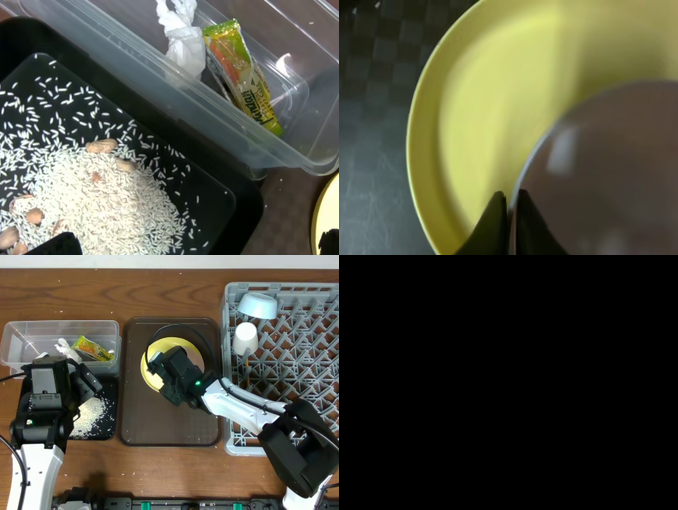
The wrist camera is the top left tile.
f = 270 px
Give the end-effector-frame move to the yellow-green wrapper at (242, 75), all three parts.
=> Right 1.8 inches, up 0.7 inches, forward 8.4 inches.
Sighting down the gripper, is the white tissue at (180, 37) within 1 inch of that line?
=> Nope.
What forward advance puts the fingertips level with the white tissue at (180, 37)?
=> Roughly 8.0 inches.
